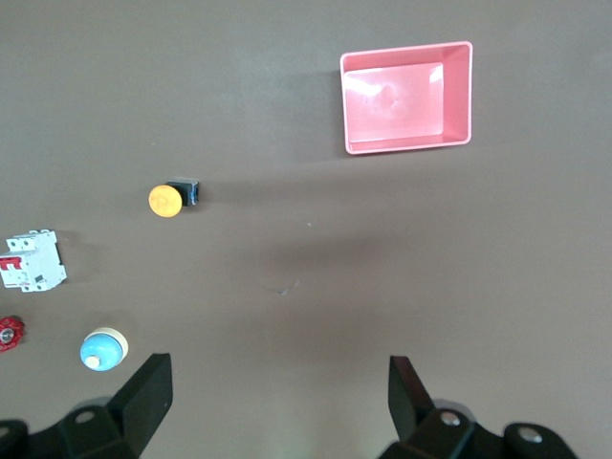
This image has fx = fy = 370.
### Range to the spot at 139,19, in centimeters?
45.4 cm, roughly.

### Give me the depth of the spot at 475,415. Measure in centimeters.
Somewhere near 60.8 cm.

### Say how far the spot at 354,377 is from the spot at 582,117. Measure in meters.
It's about 0.492 m.

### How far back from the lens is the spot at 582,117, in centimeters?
About 48.2 cm from the camera.

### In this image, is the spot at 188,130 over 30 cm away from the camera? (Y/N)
Y.

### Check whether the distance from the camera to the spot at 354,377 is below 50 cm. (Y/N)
N.

